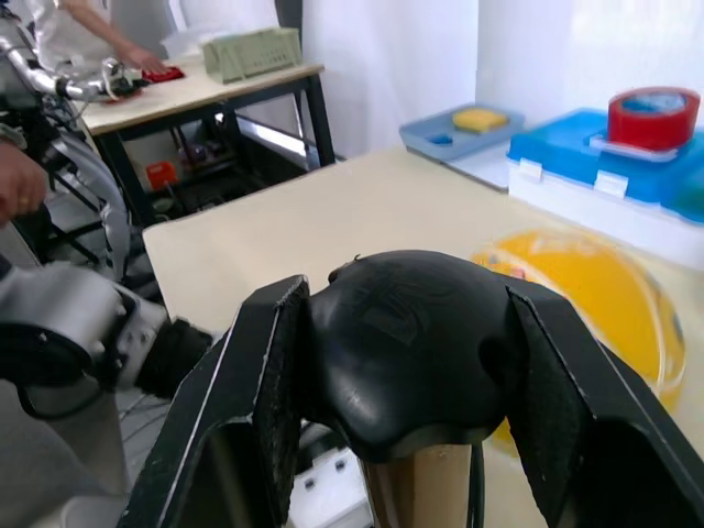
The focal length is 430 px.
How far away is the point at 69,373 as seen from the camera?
0.927 feet

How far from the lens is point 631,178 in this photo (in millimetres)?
508

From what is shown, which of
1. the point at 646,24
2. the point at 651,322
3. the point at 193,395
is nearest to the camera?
the point at 193,395

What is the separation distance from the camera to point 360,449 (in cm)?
6.7

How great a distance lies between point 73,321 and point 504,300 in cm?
29.2

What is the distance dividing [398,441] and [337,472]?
212 mm

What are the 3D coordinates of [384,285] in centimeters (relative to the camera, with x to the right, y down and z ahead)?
(0.6, 0.5, 8.0)

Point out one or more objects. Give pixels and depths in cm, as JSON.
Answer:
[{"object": "black T-handle", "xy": [407, 341], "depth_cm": 7.1}]

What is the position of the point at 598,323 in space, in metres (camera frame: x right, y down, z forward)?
(0.146, 0.039, 0.256)

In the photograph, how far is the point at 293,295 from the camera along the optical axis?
84 millimetres

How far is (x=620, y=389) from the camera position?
60 millimetres

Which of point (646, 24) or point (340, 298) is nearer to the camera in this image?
point (340, 298)

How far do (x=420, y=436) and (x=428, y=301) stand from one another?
22 mm

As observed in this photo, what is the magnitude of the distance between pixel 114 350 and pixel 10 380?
0.067 m

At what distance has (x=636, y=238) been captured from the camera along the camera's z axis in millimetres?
522

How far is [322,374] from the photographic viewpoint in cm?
7.3

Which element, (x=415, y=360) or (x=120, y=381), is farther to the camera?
(x=120, y=381)

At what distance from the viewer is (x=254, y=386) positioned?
0.199ft
